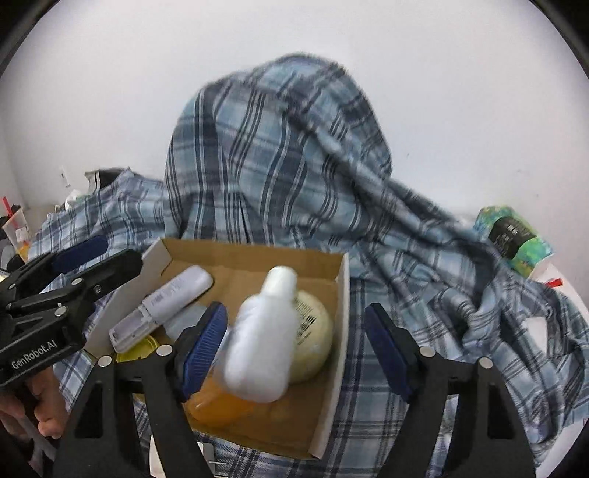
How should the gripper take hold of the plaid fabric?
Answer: Pinch a raised fold gently.
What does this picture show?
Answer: It shows a black gripper in front of an open box of small containers resting on a crumpled plaid cloth.
What's the distance from my viewpoint to pixel (148, 85)? Measure in m. Roughly is fine.
Answer: 0.30
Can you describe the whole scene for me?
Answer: A rumpled blue and white plaid cloth is spread over a surface and piled up against a plain pale wall. Various small containers and other items sit in an open box on the cloth, and black gripper fingers with blue pads reach in from the front. Part of a person's hand shows at the left edge.
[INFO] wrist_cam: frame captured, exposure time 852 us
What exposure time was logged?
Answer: 852 us
is the point located at (217, 401) further away than 0.2 metres from cam
Yes or no?
Answer: no
